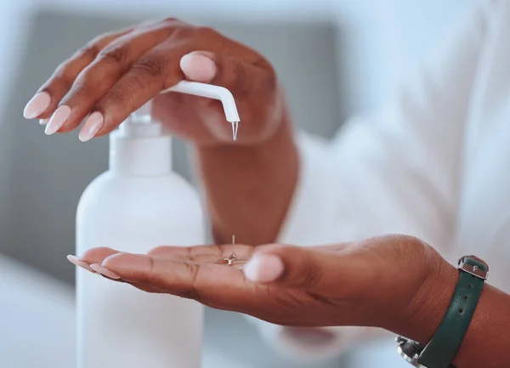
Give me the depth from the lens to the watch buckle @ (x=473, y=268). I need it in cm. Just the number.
46.2
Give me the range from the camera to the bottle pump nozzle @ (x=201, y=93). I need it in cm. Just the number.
48.3
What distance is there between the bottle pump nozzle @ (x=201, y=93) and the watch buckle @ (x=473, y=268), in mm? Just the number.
150
